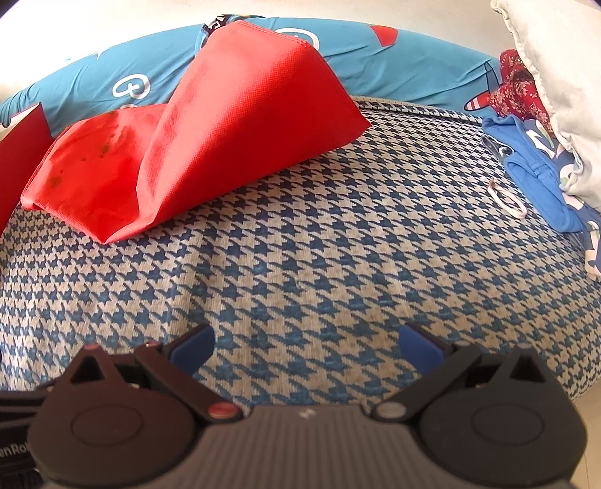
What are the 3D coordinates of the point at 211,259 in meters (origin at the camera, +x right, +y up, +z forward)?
(-0.077, -0.013, 0.239)

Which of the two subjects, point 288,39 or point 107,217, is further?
point 107,217

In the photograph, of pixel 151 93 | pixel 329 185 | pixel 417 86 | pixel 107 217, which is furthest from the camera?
pixel 417 86

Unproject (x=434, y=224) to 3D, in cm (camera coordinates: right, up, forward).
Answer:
(14.4, 2.3, 28.3)

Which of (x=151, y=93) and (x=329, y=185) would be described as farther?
(x=151, y=93)

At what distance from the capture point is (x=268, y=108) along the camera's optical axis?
0.213 meters

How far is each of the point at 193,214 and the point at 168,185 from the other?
6.2 cm

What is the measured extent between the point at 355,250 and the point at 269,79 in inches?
6.47

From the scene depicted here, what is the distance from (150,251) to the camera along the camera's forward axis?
0.247m

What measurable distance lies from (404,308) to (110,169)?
0.350 m

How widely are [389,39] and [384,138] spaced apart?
0.812ft

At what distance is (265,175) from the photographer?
30.5 centimetres

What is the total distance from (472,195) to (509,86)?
0.306m

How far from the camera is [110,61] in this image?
374 mm

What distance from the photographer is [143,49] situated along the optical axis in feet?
1.250

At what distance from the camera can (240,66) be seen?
0.639 feet

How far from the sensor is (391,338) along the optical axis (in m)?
0.194

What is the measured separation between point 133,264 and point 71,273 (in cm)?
8.3

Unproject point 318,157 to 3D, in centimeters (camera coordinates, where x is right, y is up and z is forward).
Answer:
(2.3, 11.0, 35.0)

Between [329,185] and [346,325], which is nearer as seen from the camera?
[346,325]

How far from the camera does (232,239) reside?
26.0cm

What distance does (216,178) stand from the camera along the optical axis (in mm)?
248

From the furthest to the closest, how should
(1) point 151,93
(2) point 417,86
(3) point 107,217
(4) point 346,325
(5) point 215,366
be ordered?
(2) point 417,86, (1) point 151,93, (3) point 107,217, (4) point 346,325, (5) point 215,366
